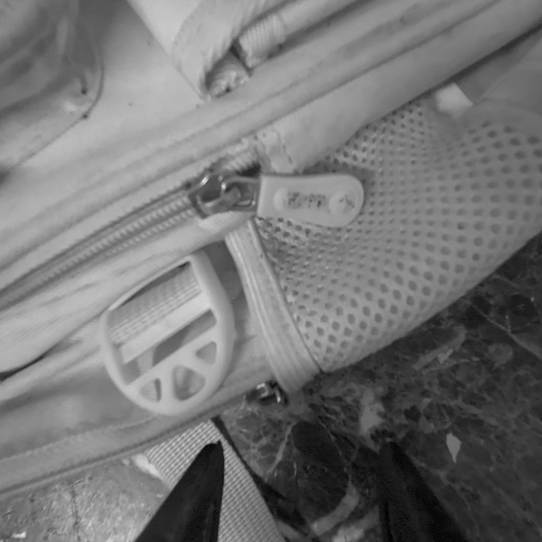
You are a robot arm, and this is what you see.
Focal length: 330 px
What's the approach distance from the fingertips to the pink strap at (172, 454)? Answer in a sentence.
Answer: The forward offset of the pink strap at (172, 454) from the gripper's fingertips along the tool axis is 18 millimeters.
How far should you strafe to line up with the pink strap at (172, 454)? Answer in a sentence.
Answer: Taken left-right from the claw, the pink strap at (172, 454) is located 44 millimeters to the left.
